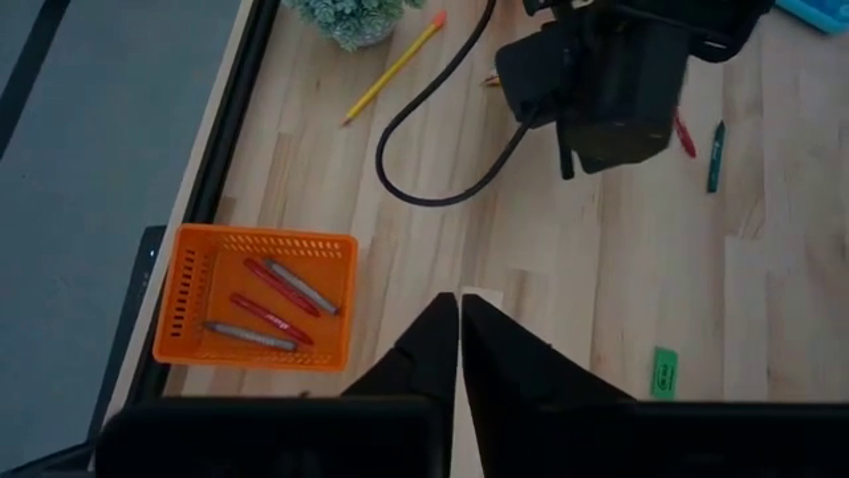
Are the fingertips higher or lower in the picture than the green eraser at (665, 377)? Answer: higher
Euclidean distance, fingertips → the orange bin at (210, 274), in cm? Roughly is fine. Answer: 36 centimetres
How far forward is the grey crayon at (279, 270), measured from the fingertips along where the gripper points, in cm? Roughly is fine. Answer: 27 centimetres
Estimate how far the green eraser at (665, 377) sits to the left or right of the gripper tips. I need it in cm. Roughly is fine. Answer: right by 22 centimetres
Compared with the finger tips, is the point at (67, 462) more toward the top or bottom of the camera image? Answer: bottom
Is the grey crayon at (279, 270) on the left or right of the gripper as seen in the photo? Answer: left
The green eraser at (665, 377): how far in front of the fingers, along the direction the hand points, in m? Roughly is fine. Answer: 0.25 metres
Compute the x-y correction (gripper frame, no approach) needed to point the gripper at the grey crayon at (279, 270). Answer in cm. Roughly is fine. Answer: left by 15 centimetres, down by 11 centimetres
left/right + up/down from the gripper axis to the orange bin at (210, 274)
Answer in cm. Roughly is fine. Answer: left by 21 centimetres, down by 11 centimetres
